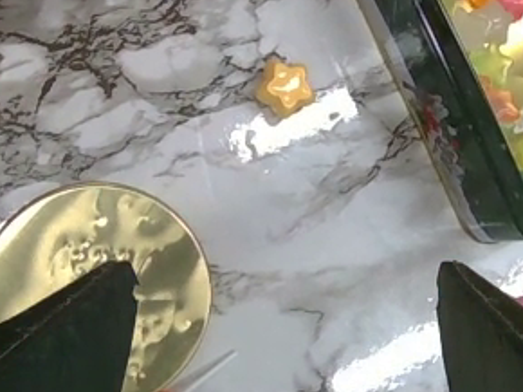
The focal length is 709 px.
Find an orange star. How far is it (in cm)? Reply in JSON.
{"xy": [281, 81], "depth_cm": 27.9}
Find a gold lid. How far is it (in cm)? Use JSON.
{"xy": [49, 251], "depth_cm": 25.2}
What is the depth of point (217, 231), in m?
0.282
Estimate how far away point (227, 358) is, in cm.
27.9
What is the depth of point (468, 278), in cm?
13.1
